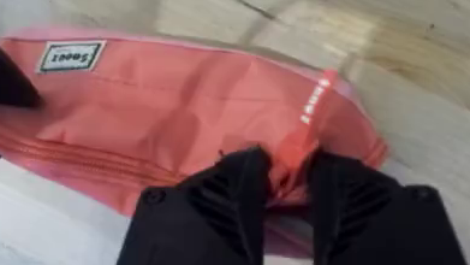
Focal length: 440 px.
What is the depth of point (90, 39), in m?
0.24
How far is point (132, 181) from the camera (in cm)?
21.9
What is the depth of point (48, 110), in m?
0.22
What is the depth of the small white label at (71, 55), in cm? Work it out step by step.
True span ≈ 3.2 cm
Opposite edges: (43, 57), (100, 54)
Span in pixels = √((100 - 43)² + (57 - 54)²) = 57 px
Depth = focal length · true span / span in pixels = 440 · 3.2 / 57 = 24.7 cm
